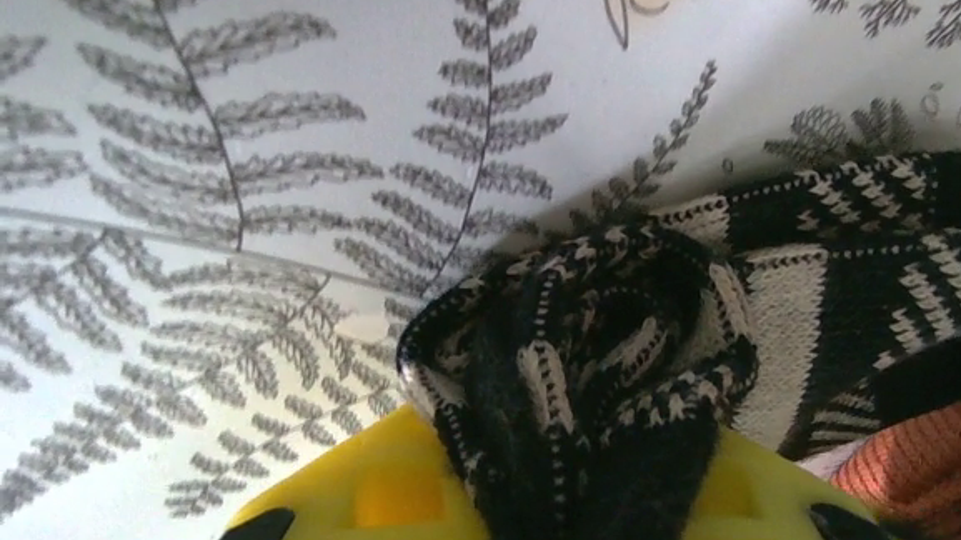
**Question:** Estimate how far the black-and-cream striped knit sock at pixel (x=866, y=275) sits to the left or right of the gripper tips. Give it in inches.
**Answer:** It's 1.8 inches right.

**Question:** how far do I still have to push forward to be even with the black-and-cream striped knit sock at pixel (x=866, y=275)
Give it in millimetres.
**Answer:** 9 millimetres along the approach axis.

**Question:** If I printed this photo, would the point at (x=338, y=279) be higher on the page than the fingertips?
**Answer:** Yes.

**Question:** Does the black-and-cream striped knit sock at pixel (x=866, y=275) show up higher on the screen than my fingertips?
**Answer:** Yes.

